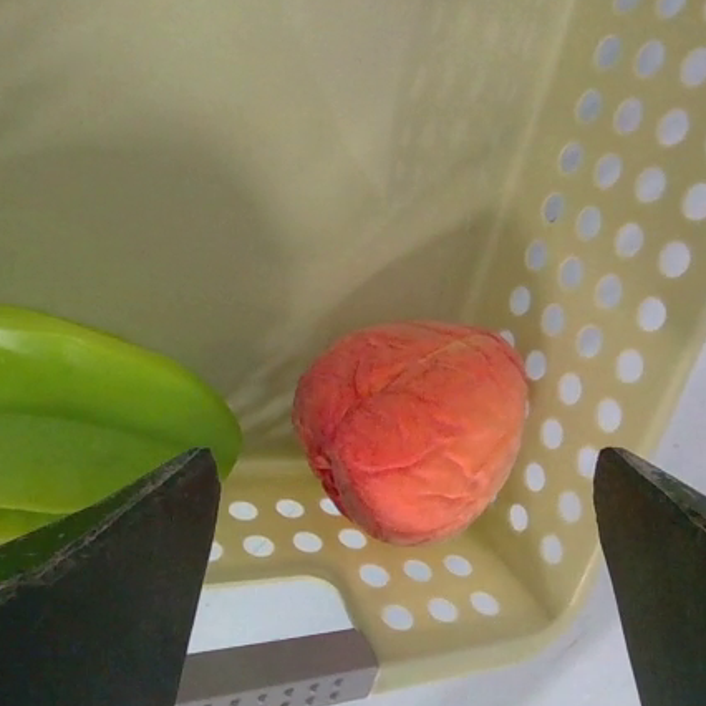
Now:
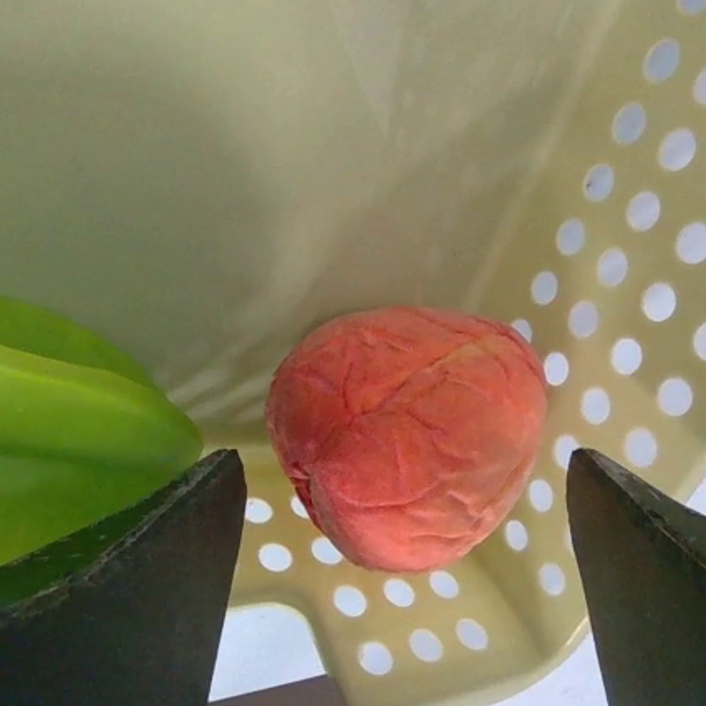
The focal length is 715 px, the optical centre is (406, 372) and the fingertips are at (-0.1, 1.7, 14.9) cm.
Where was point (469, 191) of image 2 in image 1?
[454, 234]
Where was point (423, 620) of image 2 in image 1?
[440, 591]
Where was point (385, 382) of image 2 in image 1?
[386, 371]
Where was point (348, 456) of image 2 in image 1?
[359, 430]
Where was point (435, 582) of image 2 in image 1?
[449, 563]
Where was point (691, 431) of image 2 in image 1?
[644, 395]
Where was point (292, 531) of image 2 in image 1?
[321, 522]
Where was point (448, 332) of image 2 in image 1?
[438, 333]
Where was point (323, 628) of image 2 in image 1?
[351, 595]
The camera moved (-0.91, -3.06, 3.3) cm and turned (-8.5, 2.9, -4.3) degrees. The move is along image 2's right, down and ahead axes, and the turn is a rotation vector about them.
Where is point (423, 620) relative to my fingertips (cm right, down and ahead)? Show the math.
Match in image 1: (440, 591)
Lens distortion: small
Without the rotation = (440, 591) rotated by (8.5, -2.9, 4.3) degrees = (391, 480)
Disparity in y = 480 - 620 = -140 px
Pixels from centre = 480 - 372 = 108 px
Depth = (focal length * move down - pixels from centre * move ahead) / disparity = (715 * (-3.06) - 108 * 3.3) / (-140) = (-2187.9 - 356.4) / (-140) = -2544.3 / (-140) = 18.2 cm
Right of the camera = (x - centre x) * depth / focal length = (423 - 406) * 18.2 / 715 = 0.4 cm
Down from the camera = (y - centre y) * depth / focal length = (620 - 372) * 18.2 / 715 = 6.3 cm
Offset = (right, down, depth) - fingertips = (0.4, 6.3, 18.2) - (-0.1, 1.7, 14.9) = (0.5, 4.6, 3.3) cm
Between the fingers? no
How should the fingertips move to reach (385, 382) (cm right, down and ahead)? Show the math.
Match in image 1: (386, 371)
Lens distortion: small
Without the rotation = (386, 371) rotated by (8.5, -2.9, 4.3) degrees = (353, 261)
Disparity in y = 261 - 382 = -121 px
Pixels from centre = 261 - 372 = -111 px
Depth = (focal length * move down - pixels from centre * move ahead) / disparity = (715 * (-3.06) - (-111) * 3.3) / (-121) = (-2187.9 - (-366.3)) / (-121) = -1821.6 / (-121) = 15.1 cm
Right of the camera = (x - centre x) * depth / focal length = (385 - 406) * 15.1 / 715 = -0.4 cm
Down from the camera = (y - centre y) * depth / focal length = (382 - 372) * 15.1 / 715 = 0.2 cm
Offset = (right, down, depth) - fingertips = (-0.4, 0.2, 15.1) - (-0.1, 1.7, 14.9) = (-0.3, -1.5, 0.2) cm
Between the fingers? maybe
